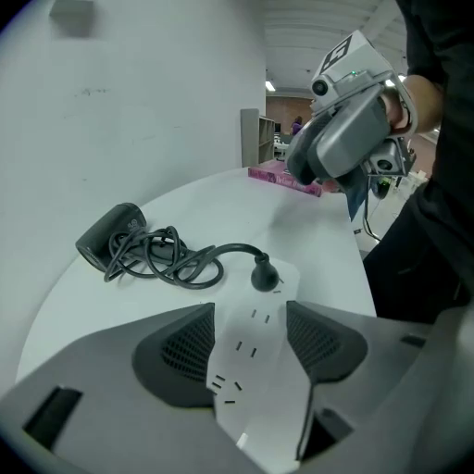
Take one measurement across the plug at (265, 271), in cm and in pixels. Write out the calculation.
Physical span: about 2.6 cm
Edges: (251, 279), (274, 267)
Apparent span = sqrt((274 - 251)^2 + (279 - 267)^2) = 26 px
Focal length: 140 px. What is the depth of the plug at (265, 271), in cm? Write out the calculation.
Distance = focal length * physical span / apparent span = 140 * 2.6 / 26 = 14.0 cm
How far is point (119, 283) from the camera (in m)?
0.159
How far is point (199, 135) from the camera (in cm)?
51.7
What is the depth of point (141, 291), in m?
0.153
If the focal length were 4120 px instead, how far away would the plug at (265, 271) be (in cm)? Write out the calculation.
Distance = focal length * physical span / apparent span = 4120 * 2.6 / 26 = 412.0 cm
